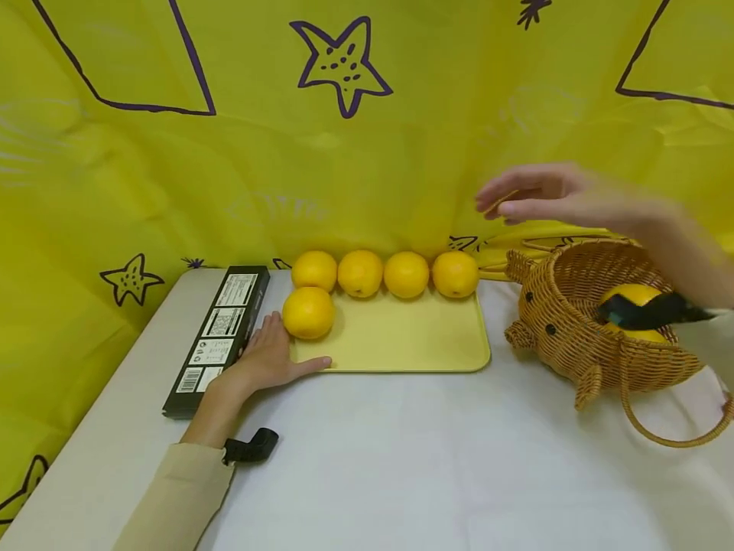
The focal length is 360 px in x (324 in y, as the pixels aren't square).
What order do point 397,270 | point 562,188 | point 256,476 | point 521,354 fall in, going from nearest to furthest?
point 562,188
point 256,476
point 521,354
point 397,270

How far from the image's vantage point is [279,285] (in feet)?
2.19

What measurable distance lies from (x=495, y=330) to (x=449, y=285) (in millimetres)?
106

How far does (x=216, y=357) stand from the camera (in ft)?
1.69

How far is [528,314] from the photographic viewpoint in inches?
18.44

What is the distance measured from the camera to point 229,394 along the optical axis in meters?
0.43

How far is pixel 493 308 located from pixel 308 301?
0.971 ft

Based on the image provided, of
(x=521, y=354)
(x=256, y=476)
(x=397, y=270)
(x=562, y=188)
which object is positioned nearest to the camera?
(x=562, y=188)

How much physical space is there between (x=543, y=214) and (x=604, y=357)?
227mm

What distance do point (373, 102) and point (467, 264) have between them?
0.31 m

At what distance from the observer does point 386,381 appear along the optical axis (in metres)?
0.51

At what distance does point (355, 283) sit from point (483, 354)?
231mm

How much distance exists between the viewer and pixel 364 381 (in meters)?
0.51

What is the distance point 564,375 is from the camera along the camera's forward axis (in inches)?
17.99

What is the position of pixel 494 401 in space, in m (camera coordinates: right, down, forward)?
(0.172, 0.189, 0.473)

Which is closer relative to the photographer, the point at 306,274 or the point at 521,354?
the point at 521,354

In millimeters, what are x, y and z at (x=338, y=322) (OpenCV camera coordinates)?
(-46, 85, 590)

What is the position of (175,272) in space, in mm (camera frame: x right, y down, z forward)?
(-354, -5, 705)

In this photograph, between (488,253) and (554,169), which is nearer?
(554,169)

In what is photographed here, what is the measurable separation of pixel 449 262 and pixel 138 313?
1.721 feet

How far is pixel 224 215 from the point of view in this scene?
1.922 ft

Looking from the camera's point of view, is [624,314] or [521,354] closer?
[624,314]

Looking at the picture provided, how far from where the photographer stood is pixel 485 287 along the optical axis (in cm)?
62.0
